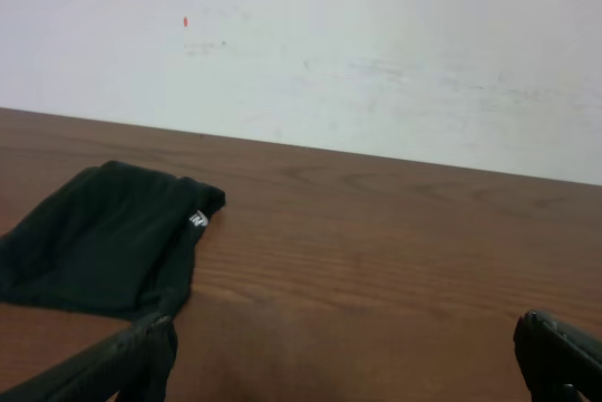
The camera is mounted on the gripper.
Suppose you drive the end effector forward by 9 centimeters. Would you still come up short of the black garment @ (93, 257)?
Yep

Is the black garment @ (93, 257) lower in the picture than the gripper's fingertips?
Nope

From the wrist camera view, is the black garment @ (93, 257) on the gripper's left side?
Yep

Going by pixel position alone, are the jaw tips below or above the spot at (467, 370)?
Above

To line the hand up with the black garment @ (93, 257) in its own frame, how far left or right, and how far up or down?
Left: 21.1 centimeters, down: 9.9 centimeters

